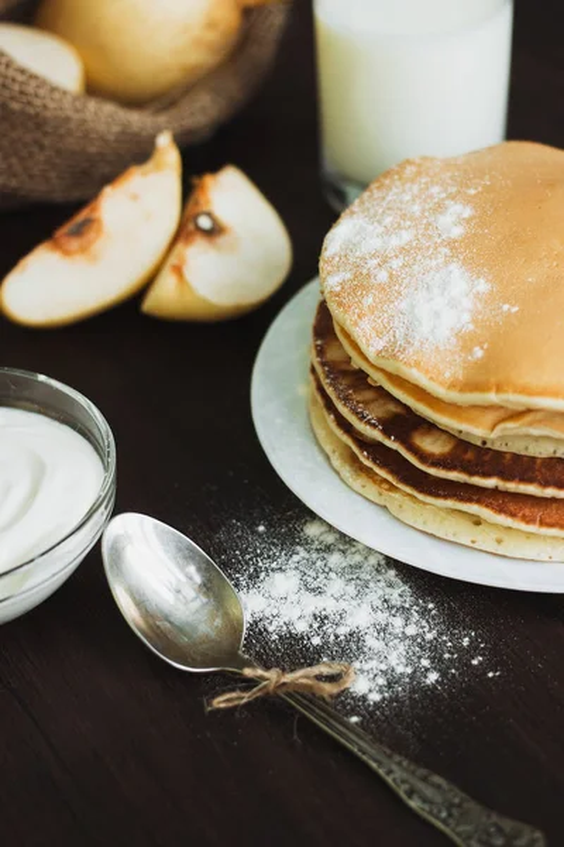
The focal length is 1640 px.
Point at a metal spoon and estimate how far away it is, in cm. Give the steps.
Location: (216, 641)
Edges: (102, 544), (542, 844)
Apparent size = √((542 − 102)² + (844 − 544)²) = 533 px
Physical size ≈ 17.5 cm
Distance = focal length × physical size ÷ apparent size = 1640 × 17.5 ÷ 533 = 53.8 cm
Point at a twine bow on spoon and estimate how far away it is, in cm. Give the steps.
Location: (289, 682)
Edges: (210, 702), (353, 674)
Apparent size = √((353 − 210)² + (702 − 674)²) = 146 px
Physical size ≈ 4.6 cm
Distance = focal length × physical size ÷ apparent size = 1640 × 4.6 ÷ 146 = 51.7 cm
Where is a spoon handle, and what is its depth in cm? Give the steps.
Location: (425, 787)
Edges: (284, 696), (543, 846)
Apparent size = √((543 − 284)² + (846 − 696)²) = 299 px
Physical size ≈ 8.8 cm
Distance = focal length × physical size ÷ apparent size = 1640 × 8.8 ÷ 299 = 48.3 cm
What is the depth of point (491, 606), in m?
0.548
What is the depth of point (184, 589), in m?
0.545
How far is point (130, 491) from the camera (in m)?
0.613
